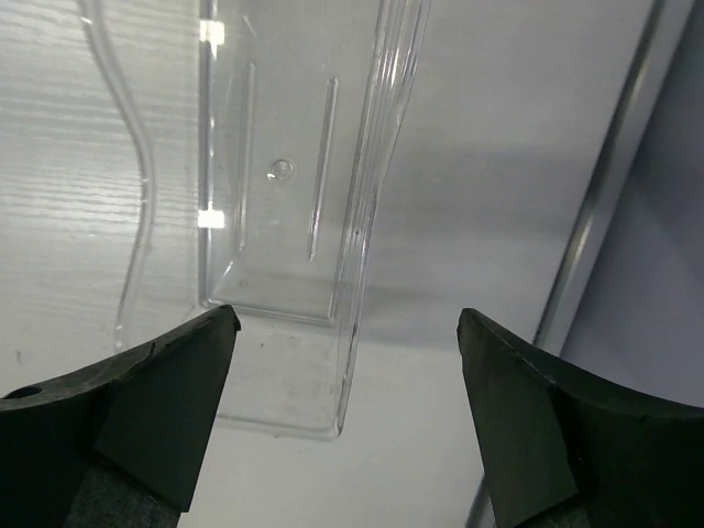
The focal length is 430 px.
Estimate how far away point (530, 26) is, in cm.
15.2
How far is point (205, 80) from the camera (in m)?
0.162
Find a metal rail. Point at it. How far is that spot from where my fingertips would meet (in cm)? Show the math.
Where the fingertips would meet: pixel (345, 315), depth ≈ 14.9 cm
Metal rail: pixel (616, 198), depth ≈ 18.1 cm
Forward = object depth − fingertip depth = 18.1 − 14.9 = 3.2 cm
Right of the fingertips ≈ 11.3 cm
Down from the fingertips ≈ -4.5 cm
Total distance = √(forward² + right² + down²) = √(3.2² + 11.3² + (-4.5)²) = 12.6 cm
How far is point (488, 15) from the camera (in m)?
0.150
